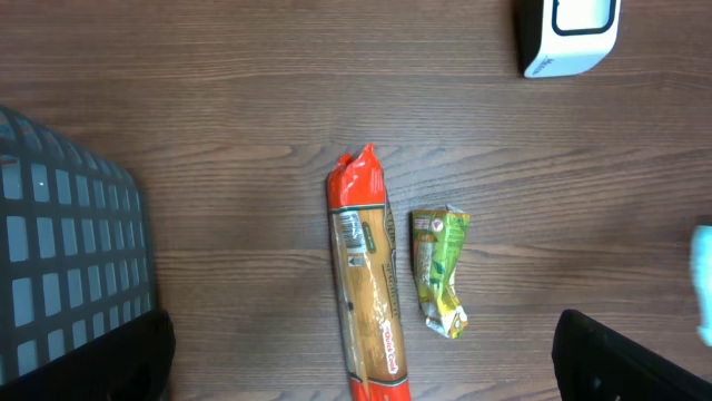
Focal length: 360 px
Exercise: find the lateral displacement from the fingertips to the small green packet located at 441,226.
8.5 cm to the right.
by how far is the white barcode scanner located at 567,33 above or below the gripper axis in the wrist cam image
6.5 cm up.
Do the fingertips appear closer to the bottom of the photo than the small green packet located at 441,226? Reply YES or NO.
YES.
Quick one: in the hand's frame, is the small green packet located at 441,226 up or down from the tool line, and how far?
11.7 cm down.
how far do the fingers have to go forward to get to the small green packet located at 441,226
Roughly 25.7 cm.
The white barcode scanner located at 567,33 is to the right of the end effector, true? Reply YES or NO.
YES.
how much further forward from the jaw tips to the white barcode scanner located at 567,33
Roughly 36.7 cm.
